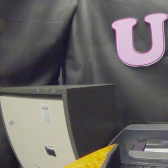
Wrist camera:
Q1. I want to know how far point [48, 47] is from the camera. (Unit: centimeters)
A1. 87 centimetres.

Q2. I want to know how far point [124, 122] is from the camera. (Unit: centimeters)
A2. 81 centimetres.

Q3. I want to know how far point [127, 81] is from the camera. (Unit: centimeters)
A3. 79 centimetres.

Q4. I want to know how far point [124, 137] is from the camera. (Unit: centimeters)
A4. 54 centimetres.

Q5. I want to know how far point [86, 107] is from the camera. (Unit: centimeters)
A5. 46 centimetres.

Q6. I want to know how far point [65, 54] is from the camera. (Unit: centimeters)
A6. 97 centimetres.

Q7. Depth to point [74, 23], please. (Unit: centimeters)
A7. 94 centimetres.

